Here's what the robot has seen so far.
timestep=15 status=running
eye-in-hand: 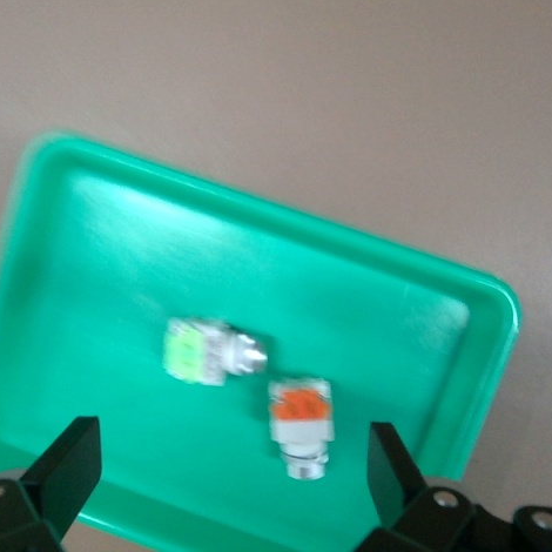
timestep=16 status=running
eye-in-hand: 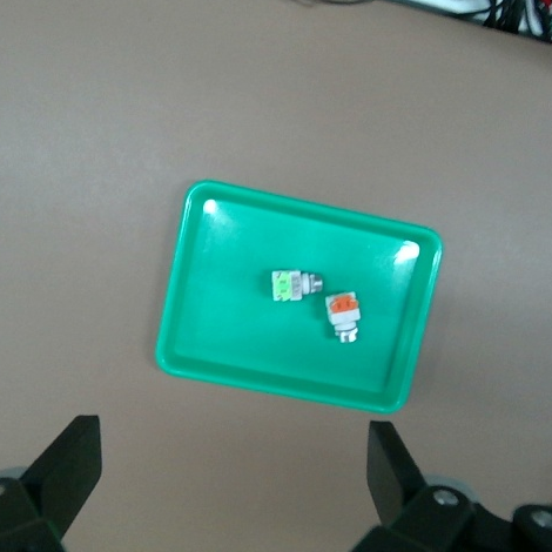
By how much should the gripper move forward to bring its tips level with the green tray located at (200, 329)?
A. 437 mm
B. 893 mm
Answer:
A.
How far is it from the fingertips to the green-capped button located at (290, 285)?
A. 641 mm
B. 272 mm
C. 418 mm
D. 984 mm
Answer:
C.
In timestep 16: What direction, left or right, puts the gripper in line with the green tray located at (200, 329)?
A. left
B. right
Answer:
A.
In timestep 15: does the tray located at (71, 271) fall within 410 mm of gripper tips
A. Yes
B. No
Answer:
A.
